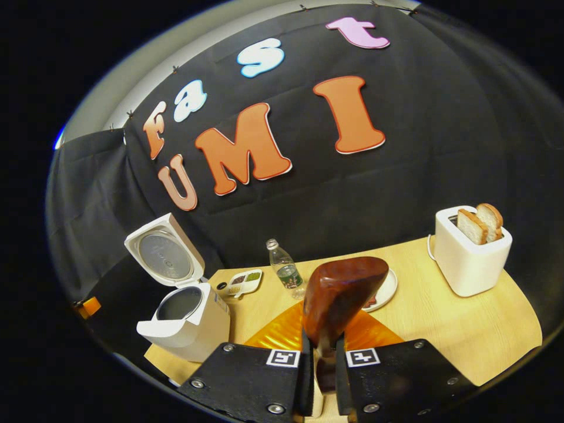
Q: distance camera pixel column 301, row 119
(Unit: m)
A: Looks like 0.529 m.
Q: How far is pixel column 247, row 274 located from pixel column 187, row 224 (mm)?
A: Roughly 459 mm in a straight line.
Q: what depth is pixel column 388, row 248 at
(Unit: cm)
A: 53.8 cm.
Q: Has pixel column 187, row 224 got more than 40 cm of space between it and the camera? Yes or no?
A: yes
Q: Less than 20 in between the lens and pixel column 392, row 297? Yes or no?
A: yes
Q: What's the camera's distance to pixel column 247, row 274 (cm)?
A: Close to 73.9 cm.
